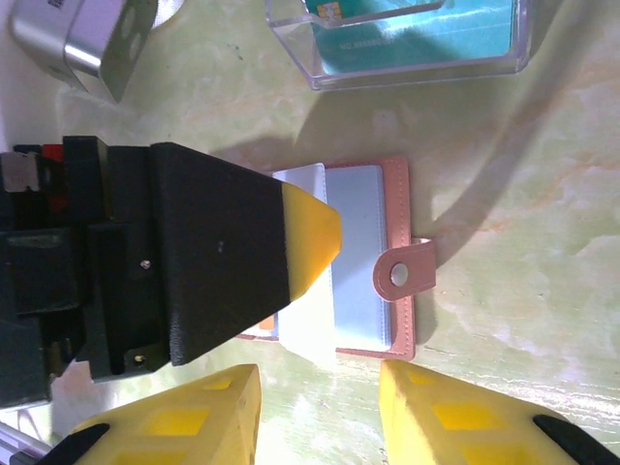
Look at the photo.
Between the surface at (232, 240) and the surface at (499, 336), the one more in the foreground is the surface at (232, 240).
The surface at (603, 152) is at a depth of 149 mm.
Measured in 3D, the distance from the surface at (172, 287) to the surface at (232, 240) is 19 mm.
The camera is separated from the surface at (172, 287) by 97 mm.
In camera coordinates, the surface at (218, 165) has a depth of 99 mm.
In this image, the depth of the surface at (257, 351) is roughly 246 mm.
